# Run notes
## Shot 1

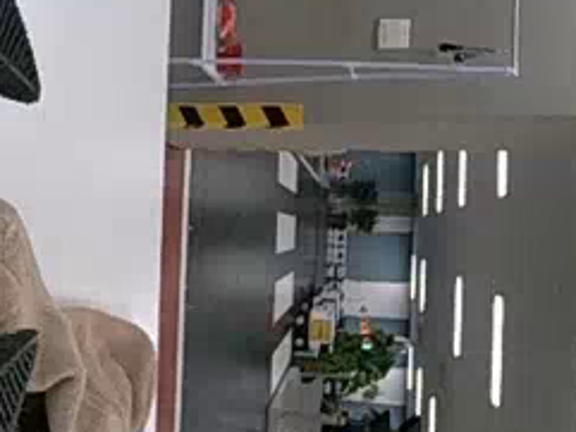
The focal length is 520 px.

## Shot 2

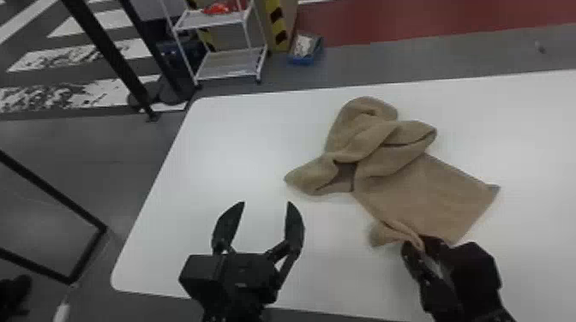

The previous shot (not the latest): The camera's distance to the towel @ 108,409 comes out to 0.39m.
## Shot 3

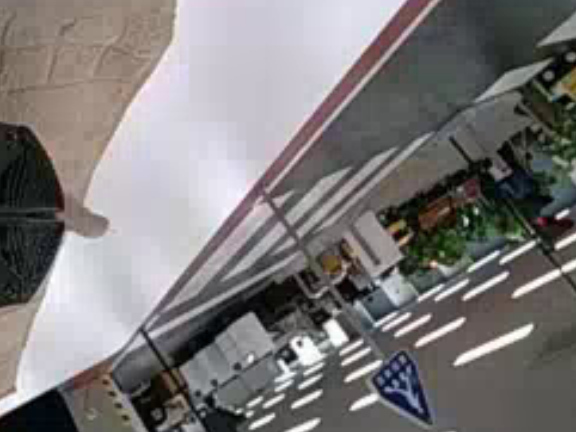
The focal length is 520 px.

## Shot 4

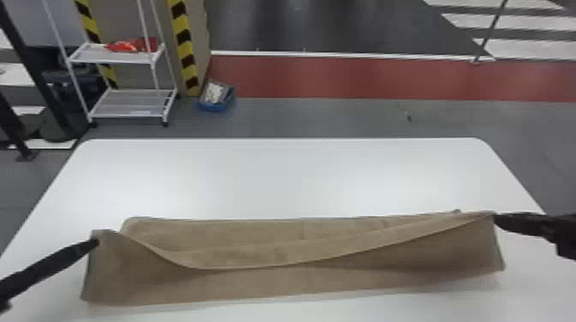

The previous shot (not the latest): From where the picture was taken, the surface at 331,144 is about 4.23m away.
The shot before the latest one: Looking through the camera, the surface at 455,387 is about 6.60m away.
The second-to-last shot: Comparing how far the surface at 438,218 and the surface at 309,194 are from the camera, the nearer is the surface at 309,194.
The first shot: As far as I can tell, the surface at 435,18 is 2.13m from the camera.
